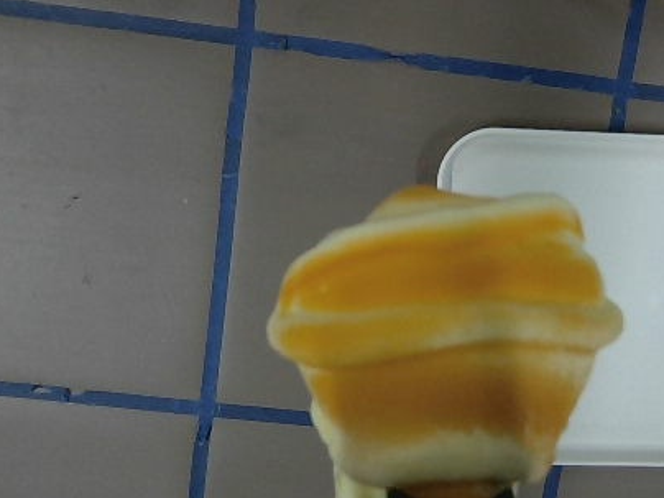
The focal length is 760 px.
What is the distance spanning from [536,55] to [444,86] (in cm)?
6.1

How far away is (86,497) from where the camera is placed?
0.527m

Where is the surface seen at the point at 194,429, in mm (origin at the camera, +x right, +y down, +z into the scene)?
(-90, 119, 517)

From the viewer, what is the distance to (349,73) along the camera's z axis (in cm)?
46.9

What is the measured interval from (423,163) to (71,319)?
0.804ft

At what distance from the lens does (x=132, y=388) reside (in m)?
0.512

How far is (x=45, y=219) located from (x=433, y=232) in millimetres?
405

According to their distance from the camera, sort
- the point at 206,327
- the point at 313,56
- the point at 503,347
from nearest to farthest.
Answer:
the point at 503,347, the point at 313,56, the point at 206,327

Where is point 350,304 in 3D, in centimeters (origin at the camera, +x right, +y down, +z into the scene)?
(0.3, 1.0, 13.4)

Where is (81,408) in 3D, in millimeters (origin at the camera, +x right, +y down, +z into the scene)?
(-162, 104, 514)

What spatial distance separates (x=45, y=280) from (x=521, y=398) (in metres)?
0.423

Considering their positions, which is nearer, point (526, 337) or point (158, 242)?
point (526, 337)

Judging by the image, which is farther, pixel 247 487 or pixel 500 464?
pixel 247 487

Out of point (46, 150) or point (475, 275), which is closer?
point (475, 275)

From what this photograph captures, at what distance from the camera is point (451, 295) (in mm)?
131

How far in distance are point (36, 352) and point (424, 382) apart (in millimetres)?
430

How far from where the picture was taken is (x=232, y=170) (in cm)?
48.2

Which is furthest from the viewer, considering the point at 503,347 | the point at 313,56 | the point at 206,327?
the point at 206,327

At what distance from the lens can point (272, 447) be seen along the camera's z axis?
51.9 cm

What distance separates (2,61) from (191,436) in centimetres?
26.3

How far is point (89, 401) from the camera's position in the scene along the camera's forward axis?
514 mm

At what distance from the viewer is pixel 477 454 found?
0.133 m

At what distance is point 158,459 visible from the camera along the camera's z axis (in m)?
0.521
